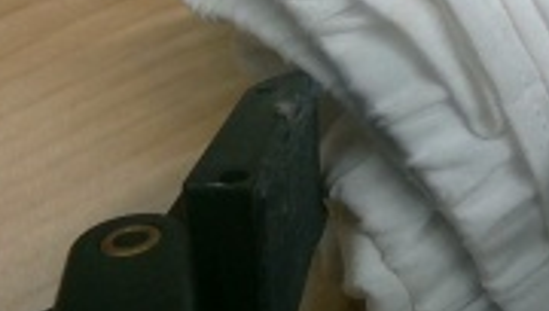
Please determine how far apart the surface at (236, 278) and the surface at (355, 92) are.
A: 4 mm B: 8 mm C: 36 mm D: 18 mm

C: 36 mm

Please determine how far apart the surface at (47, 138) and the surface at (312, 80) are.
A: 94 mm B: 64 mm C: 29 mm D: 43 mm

B: 64 mm

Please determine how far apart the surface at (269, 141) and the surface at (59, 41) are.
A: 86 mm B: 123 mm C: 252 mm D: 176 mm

A: 86 mm

